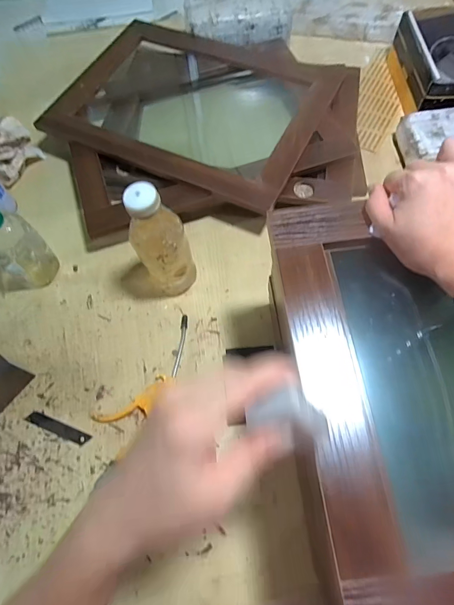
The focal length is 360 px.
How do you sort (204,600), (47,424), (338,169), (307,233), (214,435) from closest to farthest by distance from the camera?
(214,435) → (307,233) → (204,600) → (47,424) → (338,169)

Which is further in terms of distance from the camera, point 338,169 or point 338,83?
point 338,83

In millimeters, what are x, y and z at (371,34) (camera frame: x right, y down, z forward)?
(324, -601, 808)

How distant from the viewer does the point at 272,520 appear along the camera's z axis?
1.458 ft

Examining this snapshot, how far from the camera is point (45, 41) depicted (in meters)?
0.899

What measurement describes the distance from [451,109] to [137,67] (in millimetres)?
611

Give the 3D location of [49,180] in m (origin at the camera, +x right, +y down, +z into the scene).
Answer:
(-0.336, -0.231, 0.681)

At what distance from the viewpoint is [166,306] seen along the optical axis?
0.572m

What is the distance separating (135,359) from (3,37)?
3.078 feet

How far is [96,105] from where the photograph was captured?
0.700 meters

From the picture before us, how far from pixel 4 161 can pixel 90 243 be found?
0.257m

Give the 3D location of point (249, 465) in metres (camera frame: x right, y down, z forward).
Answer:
(0.013, 0.094, 0.209)

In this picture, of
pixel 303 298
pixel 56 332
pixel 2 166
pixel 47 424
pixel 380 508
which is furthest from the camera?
pixel 2 166

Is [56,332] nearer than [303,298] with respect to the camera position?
No

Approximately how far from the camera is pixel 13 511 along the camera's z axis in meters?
0.466

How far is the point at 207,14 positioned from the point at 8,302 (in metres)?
0.675

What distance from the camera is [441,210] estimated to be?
11.66 inches

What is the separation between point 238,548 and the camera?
17.09 inches

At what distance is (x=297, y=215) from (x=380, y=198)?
76 mm

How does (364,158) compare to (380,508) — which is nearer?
(380,508)

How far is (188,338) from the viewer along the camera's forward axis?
548 mm

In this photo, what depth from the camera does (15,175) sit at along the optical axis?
69.1 cm

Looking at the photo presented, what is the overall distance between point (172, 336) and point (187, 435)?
14.12 inches
